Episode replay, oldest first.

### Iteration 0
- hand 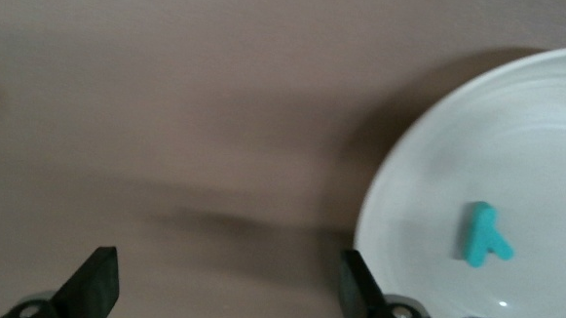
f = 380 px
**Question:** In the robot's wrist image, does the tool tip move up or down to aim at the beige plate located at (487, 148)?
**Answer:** Up


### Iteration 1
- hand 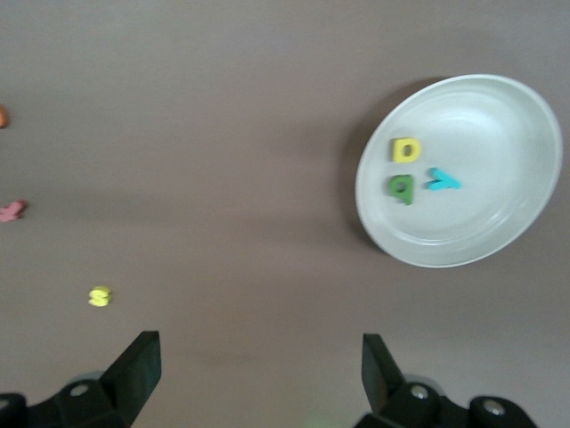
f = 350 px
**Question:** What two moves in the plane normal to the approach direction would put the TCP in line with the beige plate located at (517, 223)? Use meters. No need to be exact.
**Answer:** Right 0.26 m; up 0.03 m

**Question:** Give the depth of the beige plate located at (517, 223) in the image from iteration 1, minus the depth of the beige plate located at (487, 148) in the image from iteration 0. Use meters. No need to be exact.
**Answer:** 0.17 m

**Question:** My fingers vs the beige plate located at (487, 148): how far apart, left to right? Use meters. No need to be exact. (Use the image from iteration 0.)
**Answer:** Right 0.13 m

